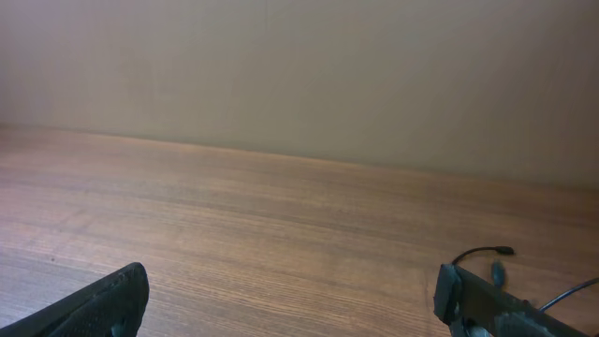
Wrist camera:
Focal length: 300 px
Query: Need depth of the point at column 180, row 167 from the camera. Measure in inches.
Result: 23.0 in.
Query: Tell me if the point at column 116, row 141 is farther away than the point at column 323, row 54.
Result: Yes.
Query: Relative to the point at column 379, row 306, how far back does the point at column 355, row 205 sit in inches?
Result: 6.8 in.
